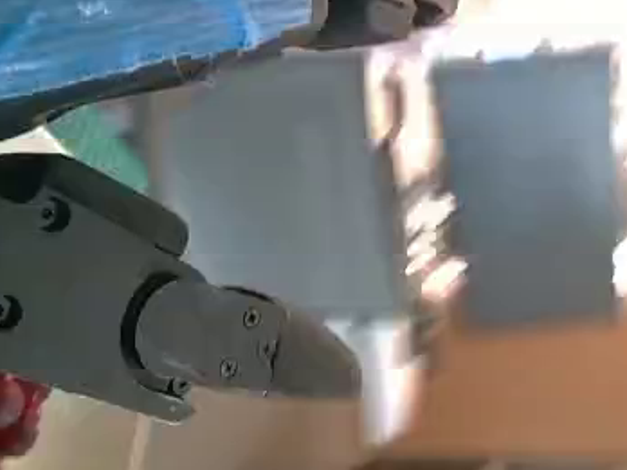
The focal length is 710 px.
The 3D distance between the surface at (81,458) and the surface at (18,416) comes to four inches.
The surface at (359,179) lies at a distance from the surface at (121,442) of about thirty inches.
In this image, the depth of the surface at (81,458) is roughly fifteen inches.
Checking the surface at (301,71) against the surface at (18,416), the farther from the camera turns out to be the surface at (301,71).
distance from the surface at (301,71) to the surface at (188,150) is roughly nine inches
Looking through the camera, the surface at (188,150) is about forty-five inches away.
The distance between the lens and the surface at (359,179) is forty-three inches.
